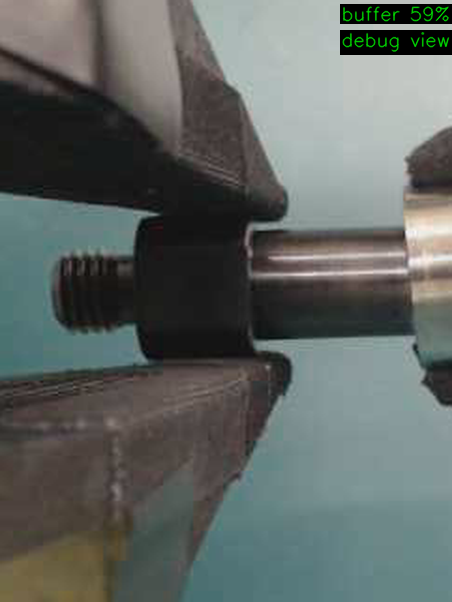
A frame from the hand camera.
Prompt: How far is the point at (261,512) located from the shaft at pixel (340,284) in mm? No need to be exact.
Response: Roughly 99 millimetres.

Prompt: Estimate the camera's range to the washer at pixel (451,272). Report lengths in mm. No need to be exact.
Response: The depth is 154 millimetres.

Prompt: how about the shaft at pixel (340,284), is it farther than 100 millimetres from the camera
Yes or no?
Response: Yes.

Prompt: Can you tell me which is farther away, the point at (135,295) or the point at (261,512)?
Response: The point at (261,512) is farther.

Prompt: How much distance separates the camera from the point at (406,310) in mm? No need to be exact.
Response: 157 millimetres from the camera.

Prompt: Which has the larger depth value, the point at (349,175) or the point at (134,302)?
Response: I think the point at (349,175).

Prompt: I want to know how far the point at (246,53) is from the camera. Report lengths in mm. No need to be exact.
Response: Roughly 257 millimetres.

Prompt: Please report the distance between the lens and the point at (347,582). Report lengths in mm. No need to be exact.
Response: 252 millimetres from the camera.

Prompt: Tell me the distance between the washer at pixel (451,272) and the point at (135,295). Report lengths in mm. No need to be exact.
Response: I'd say 41 millimetres.

